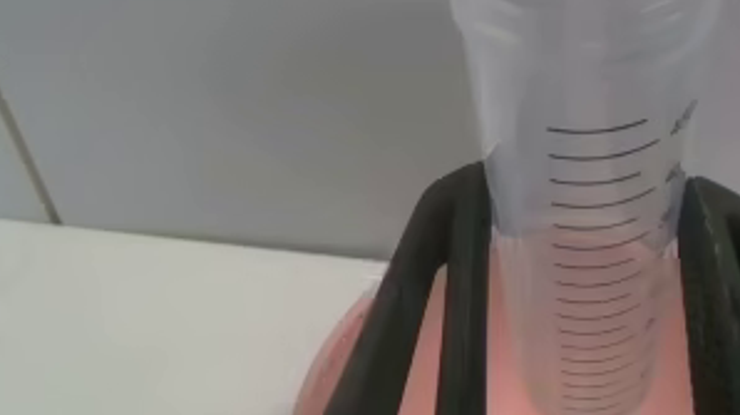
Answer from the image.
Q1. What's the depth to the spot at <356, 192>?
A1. about 11.9 inches

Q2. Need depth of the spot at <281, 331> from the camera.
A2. about 11.9 inches

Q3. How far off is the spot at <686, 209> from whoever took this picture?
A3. about 4.7 inches

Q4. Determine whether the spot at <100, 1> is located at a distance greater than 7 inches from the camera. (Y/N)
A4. Y

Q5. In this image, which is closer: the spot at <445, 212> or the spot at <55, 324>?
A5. the spot at <445, 212>

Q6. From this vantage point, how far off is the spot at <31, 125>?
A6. about 12.2 inches

